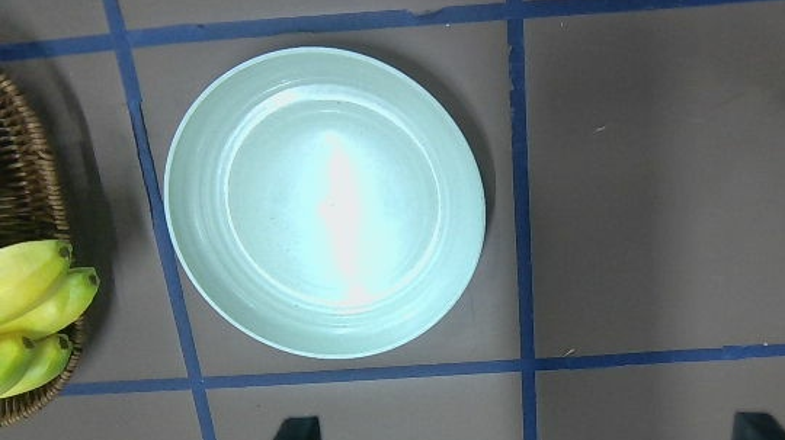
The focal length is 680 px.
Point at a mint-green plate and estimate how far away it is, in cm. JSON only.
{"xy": [324, 198], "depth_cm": 43.4}
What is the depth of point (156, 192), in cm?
44.0
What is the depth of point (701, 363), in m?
0.481
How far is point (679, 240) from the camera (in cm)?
45.0
